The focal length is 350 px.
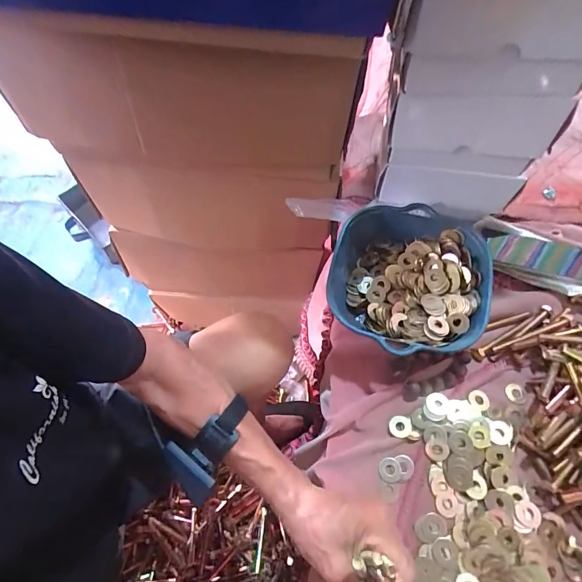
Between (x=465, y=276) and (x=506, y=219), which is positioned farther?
(x=506, y=219)

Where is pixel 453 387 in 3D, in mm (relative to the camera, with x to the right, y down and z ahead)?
(196, 116, 425)

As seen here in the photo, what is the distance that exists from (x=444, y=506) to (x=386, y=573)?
5.21 inches

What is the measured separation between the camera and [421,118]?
0.392m

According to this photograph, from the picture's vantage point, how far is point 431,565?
0.355 meters

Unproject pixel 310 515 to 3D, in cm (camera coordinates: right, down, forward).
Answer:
(1.8, 21.1, 33.1)

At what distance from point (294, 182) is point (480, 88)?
0.774 ft

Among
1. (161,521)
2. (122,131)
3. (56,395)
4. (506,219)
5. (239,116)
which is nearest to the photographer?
(56,395)

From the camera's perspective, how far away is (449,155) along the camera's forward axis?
0.432 metres

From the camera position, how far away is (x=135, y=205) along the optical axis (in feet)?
1.748

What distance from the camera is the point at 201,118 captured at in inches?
14.51

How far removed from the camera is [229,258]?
63.3cm

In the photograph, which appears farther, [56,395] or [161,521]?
[161,521]

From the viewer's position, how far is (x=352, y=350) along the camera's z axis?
45.8 centimetres

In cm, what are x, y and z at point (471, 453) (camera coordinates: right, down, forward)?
(19.6, 17.7, 38.3)

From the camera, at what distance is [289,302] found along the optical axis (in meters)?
0.825

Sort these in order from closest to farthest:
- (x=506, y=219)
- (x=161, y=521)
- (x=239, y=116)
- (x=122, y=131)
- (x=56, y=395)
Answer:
(x=56, y=395) < (x=239, y=116) < (x=122, y=131) < (x=506, y=219) < (x=161, y=521)

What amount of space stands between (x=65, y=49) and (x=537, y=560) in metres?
0.685

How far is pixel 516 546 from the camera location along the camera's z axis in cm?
35.2

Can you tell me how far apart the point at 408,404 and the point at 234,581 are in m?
0.463

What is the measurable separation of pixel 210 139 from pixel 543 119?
0.362 metres

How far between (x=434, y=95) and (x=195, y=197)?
13.10 inches
